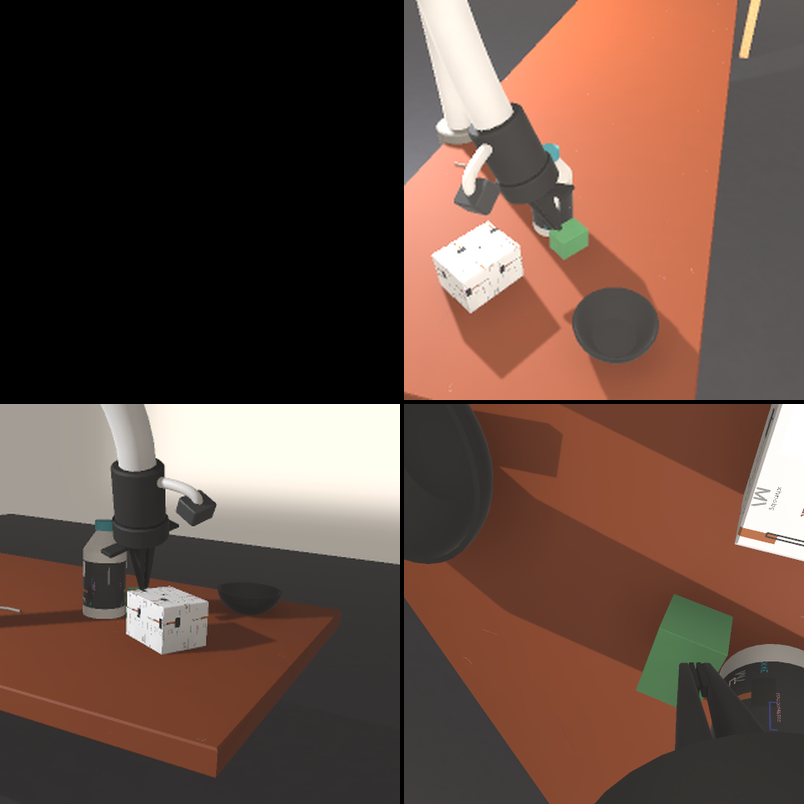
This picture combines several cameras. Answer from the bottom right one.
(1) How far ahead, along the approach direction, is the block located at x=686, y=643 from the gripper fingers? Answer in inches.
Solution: 0.3
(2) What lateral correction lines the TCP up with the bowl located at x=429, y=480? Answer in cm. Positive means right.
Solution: -14.6
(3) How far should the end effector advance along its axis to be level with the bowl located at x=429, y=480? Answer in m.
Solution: 0.065
